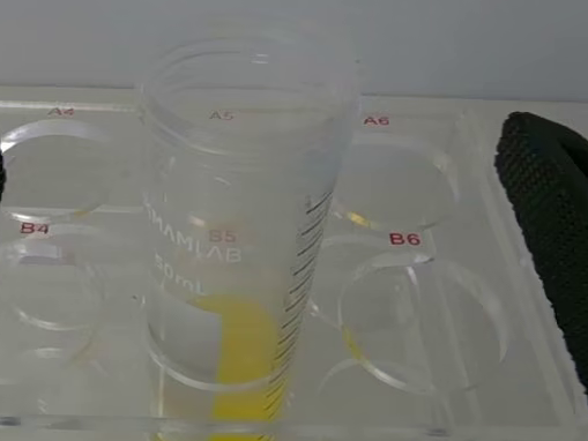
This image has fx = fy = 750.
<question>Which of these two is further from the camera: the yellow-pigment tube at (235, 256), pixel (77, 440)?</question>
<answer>Pixel (77, 440) is further away.</answer>
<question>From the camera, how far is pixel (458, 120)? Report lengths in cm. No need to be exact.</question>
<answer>It's about 30 centimeters away.</answer>
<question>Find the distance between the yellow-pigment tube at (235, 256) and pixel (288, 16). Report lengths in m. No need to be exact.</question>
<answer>~0.18 meters</answer>
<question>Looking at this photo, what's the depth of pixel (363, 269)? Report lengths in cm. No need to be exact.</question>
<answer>Pixel (363, 269) sits about 23 centimeters away.</answer>
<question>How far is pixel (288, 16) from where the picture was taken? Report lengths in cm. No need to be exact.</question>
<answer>I'd estimate 28 centimeters.</answer>
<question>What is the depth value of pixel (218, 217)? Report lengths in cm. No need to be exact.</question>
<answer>Roughly 11 centimeters from the viewpoint.</answer>
